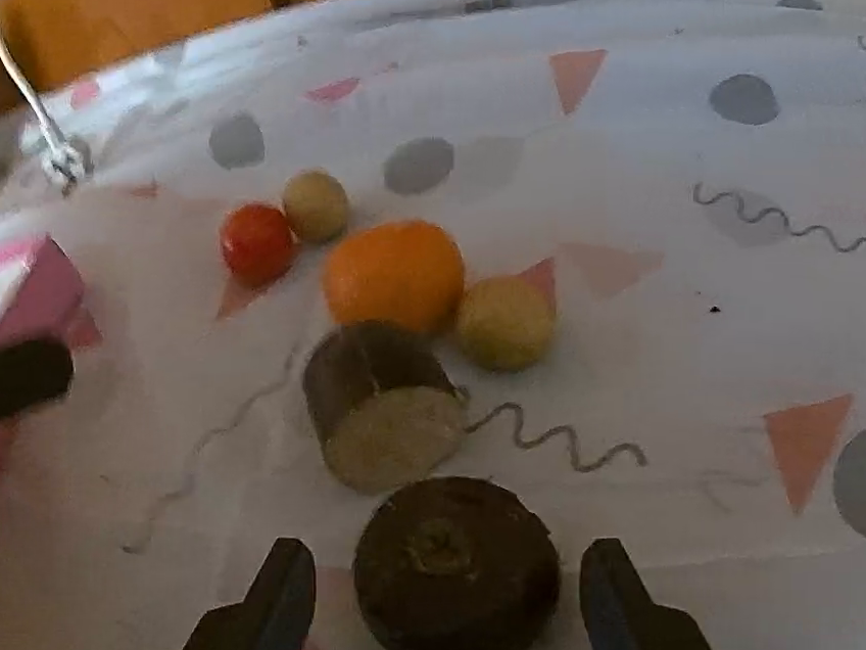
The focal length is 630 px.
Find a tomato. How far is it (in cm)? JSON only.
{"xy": [257, 243], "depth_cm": 20.9}
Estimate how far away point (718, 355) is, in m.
0.159
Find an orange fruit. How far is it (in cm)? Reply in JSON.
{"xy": [399, 272], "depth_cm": 16.8}
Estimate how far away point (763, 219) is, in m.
0.185
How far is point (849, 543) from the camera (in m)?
0.117
